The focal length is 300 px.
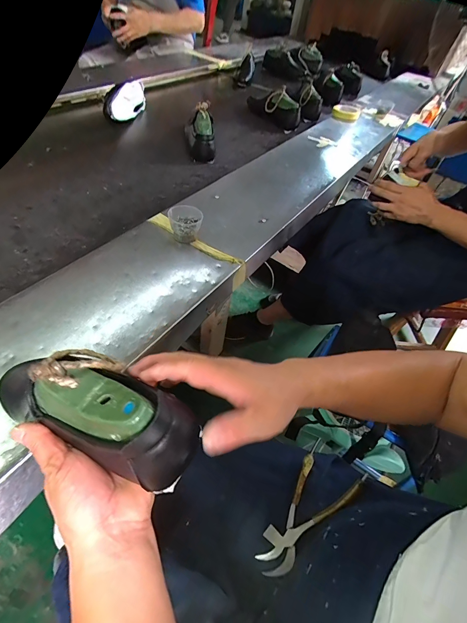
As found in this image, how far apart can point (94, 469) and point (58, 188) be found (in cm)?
71.6

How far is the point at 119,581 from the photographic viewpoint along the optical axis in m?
0.220

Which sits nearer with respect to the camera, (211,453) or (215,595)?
(211,453)

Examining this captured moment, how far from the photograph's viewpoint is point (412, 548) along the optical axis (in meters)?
0.265

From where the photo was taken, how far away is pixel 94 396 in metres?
0.235

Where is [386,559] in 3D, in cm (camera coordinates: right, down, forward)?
(13.9, 22.5, 27.6)

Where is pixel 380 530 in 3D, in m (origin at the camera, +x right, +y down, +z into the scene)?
(0.153, 0.227, 0.316)

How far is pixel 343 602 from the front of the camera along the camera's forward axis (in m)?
0.269

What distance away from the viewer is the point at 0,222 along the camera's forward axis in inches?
25.05

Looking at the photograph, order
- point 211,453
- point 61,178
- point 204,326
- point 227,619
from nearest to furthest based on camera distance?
1. point 211,453
2. point 227,619
3. point 61,178
4. point 204,326

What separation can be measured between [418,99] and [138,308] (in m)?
2.053

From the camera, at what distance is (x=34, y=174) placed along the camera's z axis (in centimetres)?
76.2

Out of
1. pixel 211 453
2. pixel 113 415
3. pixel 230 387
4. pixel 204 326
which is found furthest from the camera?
pixel 204 326

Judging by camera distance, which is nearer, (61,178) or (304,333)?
(61,178)

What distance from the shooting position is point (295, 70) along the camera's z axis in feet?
4.971

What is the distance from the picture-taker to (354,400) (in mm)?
326

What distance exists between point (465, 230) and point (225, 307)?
0.674 metres

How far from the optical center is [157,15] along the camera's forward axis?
60.12 inches

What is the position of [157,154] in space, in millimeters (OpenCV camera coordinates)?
(-230, -478, 923)

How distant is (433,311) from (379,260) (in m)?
0.253

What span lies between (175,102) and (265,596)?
5.351 feet

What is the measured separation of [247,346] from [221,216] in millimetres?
721

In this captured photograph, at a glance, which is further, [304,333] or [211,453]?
[304,333]
